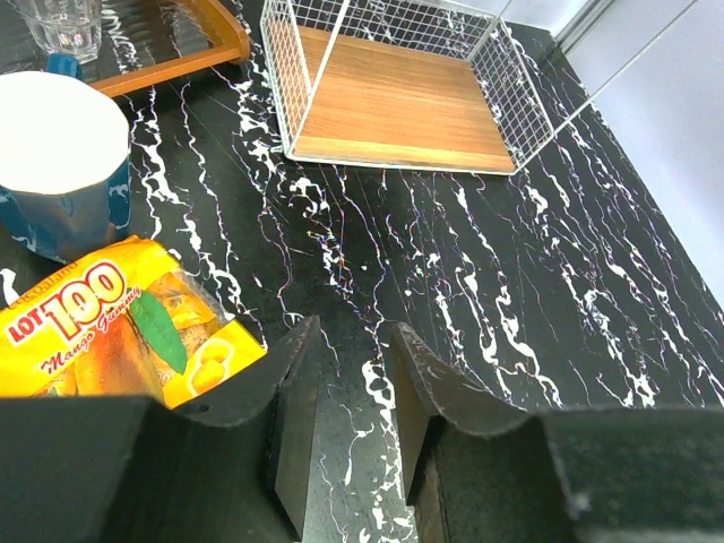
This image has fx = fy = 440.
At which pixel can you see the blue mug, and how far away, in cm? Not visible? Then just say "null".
(x=57, y=158), 23.4 cm
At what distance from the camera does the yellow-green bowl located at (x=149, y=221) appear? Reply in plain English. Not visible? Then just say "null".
null
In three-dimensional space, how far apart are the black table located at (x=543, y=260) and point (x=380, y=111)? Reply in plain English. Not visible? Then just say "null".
A string stretched from the black table located at (x=543, y=260) to point (x=380, y=111) would measure 25.9 cm.
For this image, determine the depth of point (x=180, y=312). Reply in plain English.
From the lens, point (x=180, y=312) is about 26.4 cm away.
